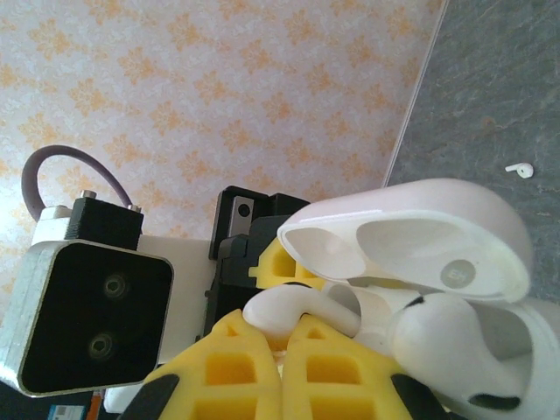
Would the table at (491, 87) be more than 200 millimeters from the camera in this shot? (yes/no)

Yes.

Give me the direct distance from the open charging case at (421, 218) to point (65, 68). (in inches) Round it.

approx 25 inches

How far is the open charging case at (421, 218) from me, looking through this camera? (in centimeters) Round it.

It's about 5 centimeters away.

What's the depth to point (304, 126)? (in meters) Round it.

0.66 meters or so.

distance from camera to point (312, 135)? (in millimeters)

It's roughly 664 millimeters from the lens.

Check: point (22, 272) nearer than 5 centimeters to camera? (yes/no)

No.

